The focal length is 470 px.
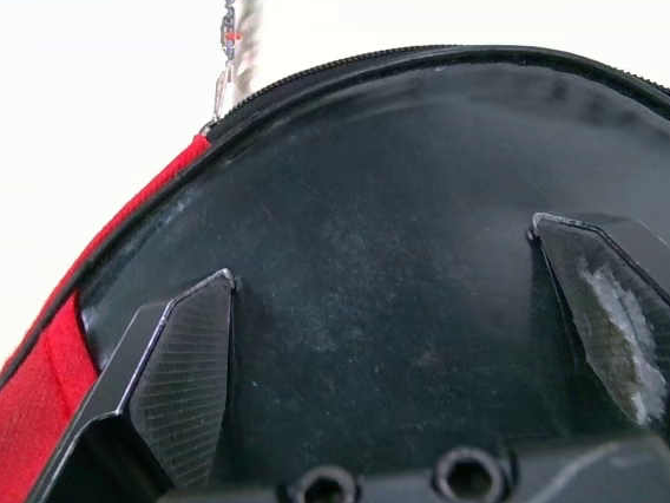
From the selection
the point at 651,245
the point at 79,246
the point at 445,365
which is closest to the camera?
the point at 651,245

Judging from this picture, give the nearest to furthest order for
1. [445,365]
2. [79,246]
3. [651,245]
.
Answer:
[651,245] < [445,365] < [79,246]

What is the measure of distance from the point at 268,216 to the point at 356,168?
25mm

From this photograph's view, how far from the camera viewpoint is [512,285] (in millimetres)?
99

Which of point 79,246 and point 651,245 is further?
point 79,246

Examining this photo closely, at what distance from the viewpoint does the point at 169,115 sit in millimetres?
141

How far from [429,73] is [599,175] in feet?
0.15

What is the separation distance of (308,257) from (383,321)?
2.3 centimetres

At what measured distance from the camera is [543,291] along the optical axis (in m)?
0.10

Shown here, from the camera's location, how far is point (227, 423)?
0.10 meters

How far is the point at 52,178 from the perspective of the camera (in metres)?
0.14

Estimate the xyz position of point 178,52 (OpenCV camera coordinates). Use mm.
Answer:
(-51, -65, 149)

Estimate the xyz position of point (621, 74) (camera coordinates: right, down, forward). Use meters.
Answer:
(0.069, -0.043, 0.110)

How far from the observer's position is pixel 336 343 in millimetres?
99

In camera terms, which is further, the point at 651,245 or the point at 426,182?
the point at 426,182

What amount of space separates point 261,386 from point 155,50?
0.12 m

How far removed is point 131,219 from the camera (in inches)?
4.29

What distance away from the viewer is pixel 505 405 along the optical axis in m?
0.09

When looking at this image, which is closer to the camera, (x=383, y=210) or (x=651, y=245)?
(x=651, y=245)

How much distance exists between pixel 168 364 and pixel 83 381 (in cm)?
3.3

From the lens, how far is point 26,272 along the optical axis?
0.405ft

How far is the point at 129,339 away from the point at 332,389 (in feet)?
0.14

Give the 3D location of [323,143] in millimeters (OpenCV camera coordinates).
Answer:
(-3, -27, 116)
